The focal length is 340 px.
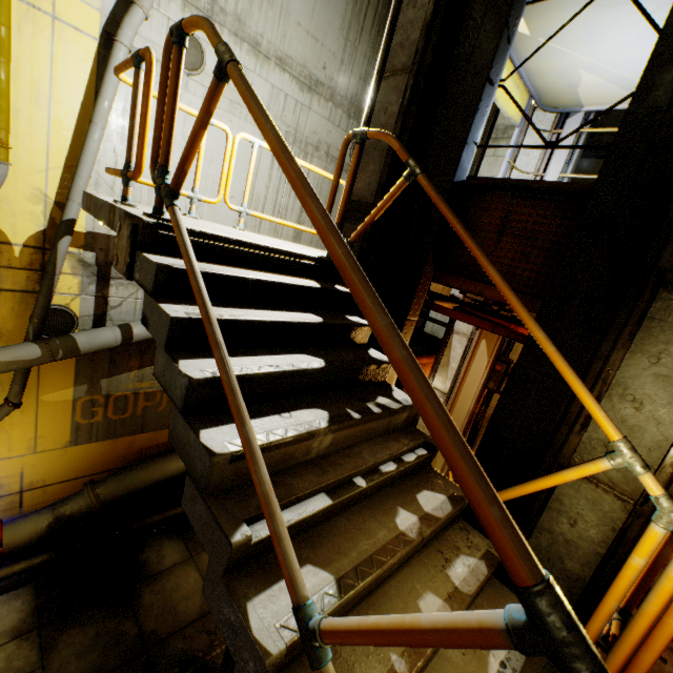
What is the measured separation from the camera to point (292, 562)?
1495 mm

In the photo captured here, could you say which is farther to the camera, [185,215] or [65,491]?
[65,491]

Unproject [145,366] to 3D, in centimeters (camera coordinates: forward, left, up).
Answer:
(918, 521, -82)

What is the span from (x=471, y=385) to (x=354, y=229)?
4.60 m

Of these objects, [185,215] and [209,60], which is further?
[209,60]

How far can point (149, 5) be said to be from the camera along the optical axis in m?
6.20

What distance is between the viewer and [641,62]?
4.18m

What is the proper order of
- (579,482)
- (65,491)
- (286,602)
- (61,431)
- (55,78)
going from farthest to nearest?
1. (65,491)
2. (61,431)
3. (55,78)
4. (579,482)
5. (286,602)

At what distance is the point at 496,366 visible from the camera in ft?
29.1

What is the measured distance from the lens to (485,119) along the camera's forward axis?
3514 millimetres

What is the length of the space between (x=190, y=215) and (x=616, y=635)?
6.26m

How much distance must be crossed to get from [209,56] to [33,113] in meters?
3.78

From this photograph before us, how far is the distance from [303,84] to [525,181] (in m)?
8.35

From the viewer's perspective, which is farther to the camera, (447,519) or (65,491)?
(65,491)

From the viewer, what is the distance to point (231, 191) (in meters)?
9.01

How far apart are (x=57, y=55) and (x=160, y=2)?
2.29 metres

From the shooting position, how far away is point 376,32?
33.3 feet

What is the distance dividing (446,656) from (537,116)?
315 inches

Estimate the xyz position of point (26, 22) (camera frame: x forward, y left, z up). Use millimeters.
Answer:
(5691, 5238, 5309)

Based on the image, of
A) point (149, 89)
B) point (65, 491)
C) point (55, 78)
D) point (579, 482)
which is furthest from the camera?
point (65, 491)

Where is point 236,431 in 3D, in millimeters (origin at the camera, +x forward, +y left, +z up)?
(1936, 578, -547)

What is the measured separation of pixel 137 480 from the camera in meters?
8.91

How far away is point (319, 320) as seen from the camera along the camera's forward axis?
301cm
